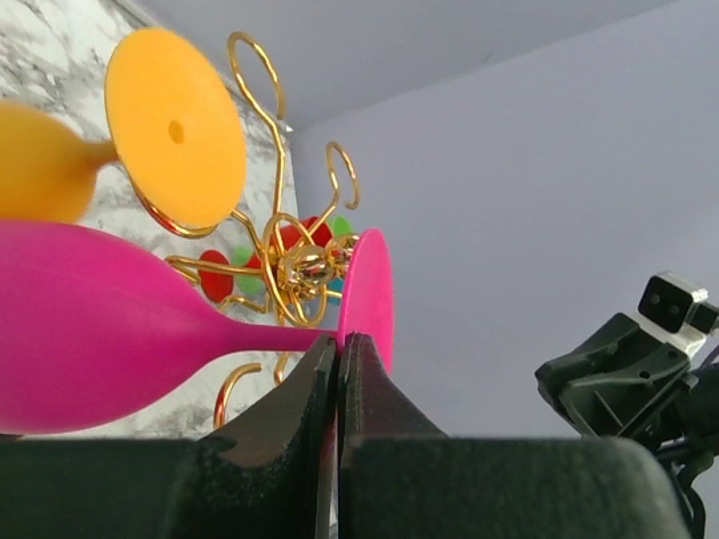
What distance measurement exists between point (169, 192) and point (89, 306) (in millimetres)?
52

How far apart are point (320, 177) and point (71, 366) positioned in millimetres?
905

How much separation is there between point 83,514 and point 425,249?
907 millimetres

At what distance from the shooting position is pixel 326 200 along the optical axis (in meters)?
1.021

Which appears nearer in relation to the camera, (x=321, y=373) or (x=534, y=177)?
(x=321, y=373)

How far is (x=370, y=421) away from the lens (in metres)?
0.083

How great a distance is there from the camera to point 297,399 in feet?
0.305

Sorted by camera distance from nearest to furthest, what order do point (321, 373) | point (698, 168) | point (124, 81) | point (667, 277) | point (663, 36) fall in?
point (321, 373), point (124, 81), point (667, 277), point (698, 168), point (663, 36)

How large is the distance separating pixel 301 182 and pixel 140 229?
48.7 cm

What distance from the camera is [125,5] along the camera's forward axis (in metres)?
0.665

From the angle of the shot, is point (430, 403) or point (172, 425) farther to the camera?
point (430, 403)

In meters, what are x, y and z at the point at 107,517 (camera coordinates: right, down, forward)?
(-0.015, 0.014, 0.030)

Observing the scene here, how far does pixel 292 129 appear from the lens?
1064 millimetres

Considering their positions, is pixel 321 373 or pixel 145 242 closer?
pixel 321 373

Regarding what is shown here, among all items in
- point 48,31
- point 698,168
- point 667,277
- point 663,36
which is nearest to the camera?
point 667,277

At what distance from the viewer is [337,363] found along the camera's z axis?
0.121m

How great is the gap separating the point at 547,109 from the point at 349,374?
88.7 cm

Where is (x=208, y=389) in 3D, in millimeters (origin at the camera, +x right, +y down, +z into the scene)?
(-187, 149, 646)

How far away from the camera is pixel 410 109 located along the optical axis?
981mm

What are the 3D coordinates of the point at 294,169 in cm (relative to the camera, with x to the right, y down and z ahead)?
(-13.0, -20.1, 106.0)

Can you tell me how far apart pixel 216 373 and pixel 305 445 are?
0.629 m

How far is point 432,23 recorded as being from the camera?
812 millimetres

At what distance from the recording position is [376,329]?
0.179m
